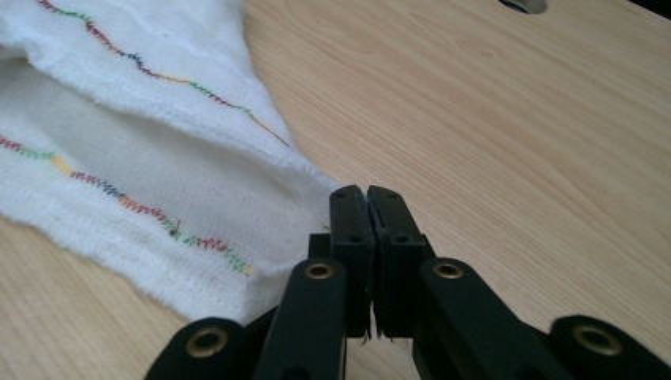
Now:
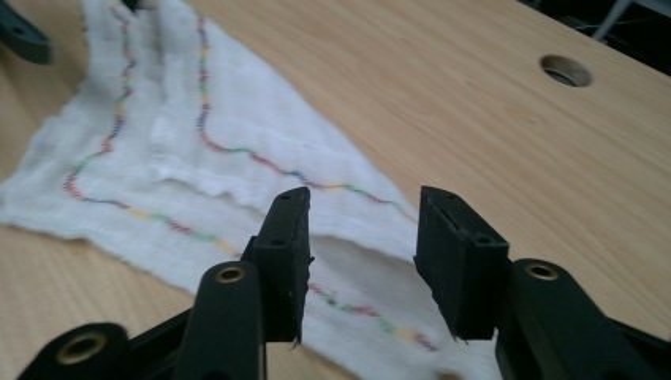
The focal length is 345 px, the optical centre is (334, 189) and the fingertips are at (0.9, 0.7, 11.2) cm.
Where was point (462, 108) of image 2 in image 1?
[409, 44]
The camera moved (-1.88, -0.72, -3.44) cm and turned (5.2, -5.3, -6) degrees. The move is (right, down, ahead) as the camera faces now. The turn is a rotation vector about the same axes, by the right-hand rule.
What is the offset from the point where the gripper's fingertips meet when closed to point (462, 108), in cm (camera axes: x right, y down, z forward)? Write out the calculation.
Same point in image 1: (409, 44)
Lens distortion: small
With the camera's turn undone = (409, 44) rotated by (-5.2, 5.3, 6) degrees = (453, 86)
Shift in y = 86 - 108 = -22 px
Pixels from centre = 86 - 189 = -103 px
Depth = (focal length · move down - pixels from centre · move ahead) / shift = (345 · (-0.72) - (-103) · (-3.44)) / (-22) = (-248.4 - 354.32) / (-22) = -602.72 / (-22) = 27.4 cm
Right of the camera = (x - centre x) · depth / focal length = (462 - 334) · 27.4 / 345 = 10.2 cm
Down from the camera = (y - centre y) · depth / focal length = (108 - 189) · 27.4 / 345 = -6.4 cm
Offset = (right, down, depth) - fingertips = (10.2, -6.4, 27.4) - (0.9, 0.7, 11.2) = (9.3, -7.1, 16.2) cm
Between the fingers? no
